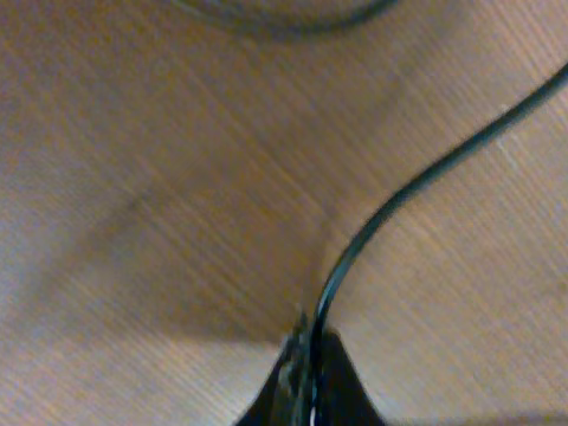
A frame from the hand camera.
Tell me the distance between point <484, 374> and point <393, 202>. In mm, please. 58 millimeters.
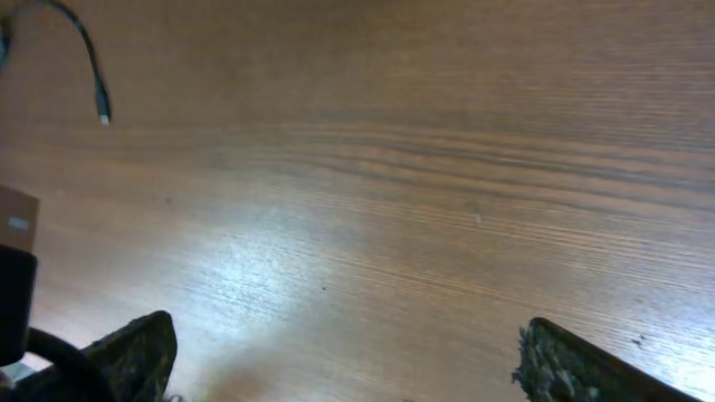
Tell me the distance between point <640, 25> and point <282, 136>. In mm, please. 223 millimeters.
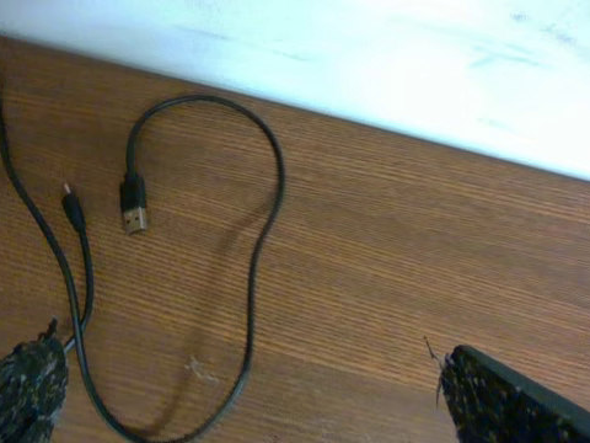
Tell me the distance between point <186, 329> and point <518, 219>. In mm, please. 207 millimeters.
